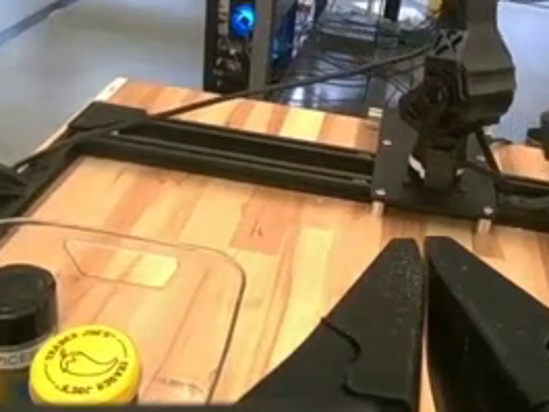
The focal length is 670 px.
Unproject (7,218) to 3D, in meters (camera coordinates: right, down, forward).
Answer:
(-0.223, 0.009, 0.606)

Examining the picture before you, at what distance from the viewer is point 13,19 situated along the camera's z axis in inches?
130.83

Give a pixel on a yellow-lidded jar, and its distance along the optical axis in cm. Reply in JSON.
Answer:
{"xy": [83, 369], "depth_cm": 33.3}

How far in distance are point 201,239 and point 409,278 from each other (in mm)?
532

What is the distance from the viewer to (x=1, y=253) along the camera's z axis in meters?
0.578

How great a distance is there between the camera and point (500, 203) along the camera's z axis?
65.8cm

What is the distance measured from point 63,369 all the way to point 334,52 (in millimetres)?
2478

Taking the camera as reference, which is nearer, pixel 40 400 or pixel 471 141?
pixel 40 400

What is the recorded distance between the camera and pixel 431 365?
0.093 meters

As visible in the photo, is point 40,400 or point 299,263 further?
point 299,263

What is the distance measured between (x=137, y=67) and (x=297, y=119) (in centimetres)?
231.6

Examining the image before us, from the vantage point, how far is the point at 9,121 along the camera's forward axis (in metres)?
2.514

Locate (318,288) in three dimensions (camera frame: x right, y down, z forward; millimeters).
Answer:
(38, 68, 568)

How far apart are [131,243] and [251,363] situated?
17.0 centimetres

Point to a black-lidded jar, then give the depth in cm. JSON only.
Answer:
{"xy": [13, 309], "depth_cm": 37.2}

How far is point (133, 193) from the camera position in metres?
0.666

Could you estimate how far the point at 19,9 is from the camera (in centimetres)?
343.5

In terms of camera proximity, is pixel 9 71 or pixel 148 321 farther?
pixel 9 71

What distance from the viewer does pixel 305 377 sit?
0.064 meters
